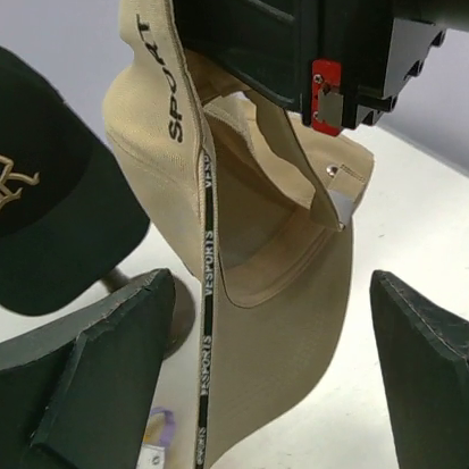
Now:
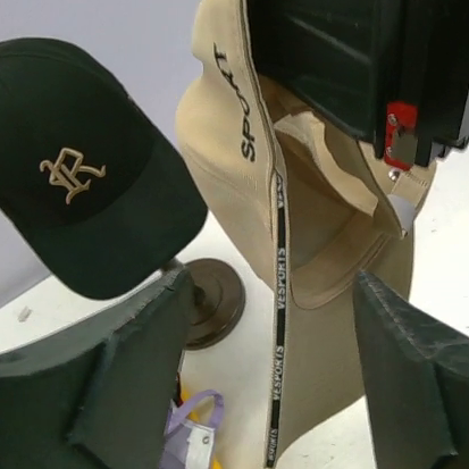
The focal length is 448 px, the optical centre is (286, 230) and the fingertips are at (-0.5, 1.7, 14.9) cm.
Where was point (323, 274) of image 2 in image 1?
[260, 273]
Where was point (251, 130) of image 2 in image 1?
[178, 107]
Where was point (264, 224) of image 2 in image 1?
[192, 208]
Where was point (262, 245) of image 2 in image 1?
[191, 232]
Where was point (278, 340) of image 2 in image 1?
[206, 329]
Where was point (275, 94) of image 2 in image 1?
[205, 74]
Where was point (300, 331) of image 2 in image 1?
[233, 327]
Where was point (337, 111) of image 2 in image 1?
[266, 81]
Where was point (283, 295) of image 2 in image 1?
[211, 281]
